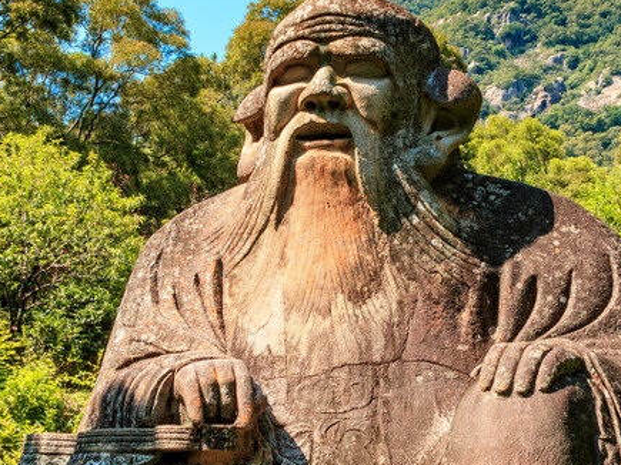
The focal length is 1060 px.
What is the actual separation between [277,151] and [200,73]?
808 inches

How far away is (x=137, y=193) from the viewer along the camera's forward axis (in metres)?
25.7

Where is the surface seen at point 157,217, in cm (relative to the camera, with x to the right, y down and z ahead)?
(-360, -36, 2533)

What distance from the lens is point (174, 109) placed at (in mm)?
25424

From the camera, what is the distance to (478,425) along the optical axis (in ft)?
15.6

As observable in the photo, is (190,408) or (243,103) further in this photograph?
(243,103)

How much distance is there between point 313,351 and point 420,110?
147 centimetres

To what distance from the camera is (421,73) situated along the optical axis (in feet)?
19.4

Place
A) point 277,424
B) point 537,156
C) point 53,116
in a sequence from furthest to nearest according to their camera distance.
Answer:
1. point 537,156
2. point 53,116
3. point 277,424

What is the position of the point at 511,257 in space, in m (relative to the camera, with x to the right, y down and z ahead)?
(1.11, 0.14, 5.75)

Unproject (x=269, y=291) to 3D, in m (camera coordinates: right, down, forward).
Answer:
(-0.23, 0.33, 5.90)

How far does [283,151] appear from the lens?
5.80 metres

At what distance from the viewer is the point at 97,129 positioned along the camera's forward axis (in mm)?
25588

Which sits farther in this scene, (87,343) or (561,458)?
(87,343)

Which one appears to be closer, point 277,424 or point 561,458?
point 561,458

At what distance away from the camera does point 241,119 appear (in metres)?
6.26

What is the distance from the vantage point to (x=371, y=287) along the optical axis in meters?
5.66

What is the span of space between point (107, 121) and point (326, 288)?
68.3 ft

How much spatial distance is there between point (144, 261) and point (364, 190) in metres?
1.52

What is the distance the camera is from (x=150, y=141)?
26.1 metres

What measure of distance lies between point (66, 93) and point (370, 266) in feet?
68.1

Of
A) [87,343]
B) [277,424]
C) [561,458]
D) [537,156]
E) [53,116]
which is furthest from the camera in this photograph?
[537,156]

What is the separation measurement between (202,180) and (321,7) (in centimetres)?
2043
